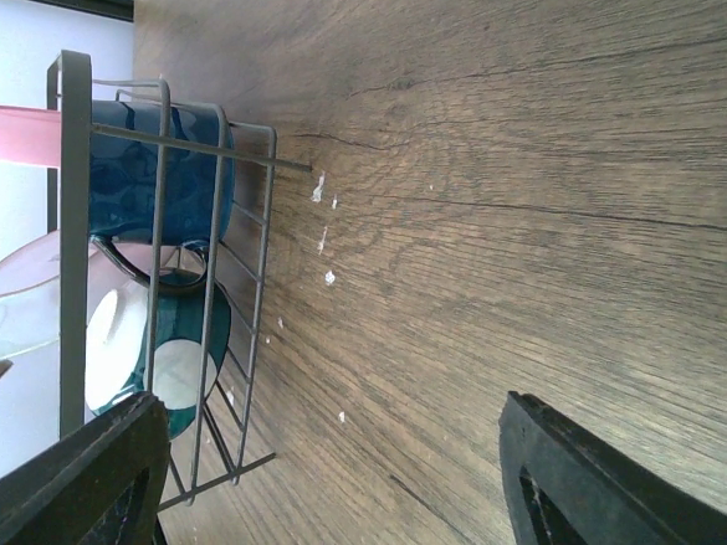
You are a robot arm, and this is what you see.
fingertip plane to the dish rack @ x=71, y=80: 110 millimetres
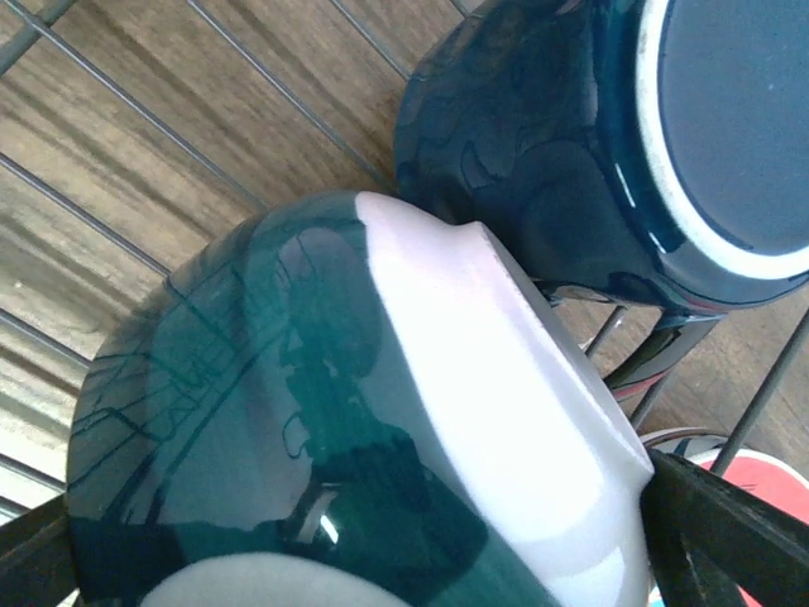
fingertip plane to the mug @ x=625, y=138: 11 millimetres
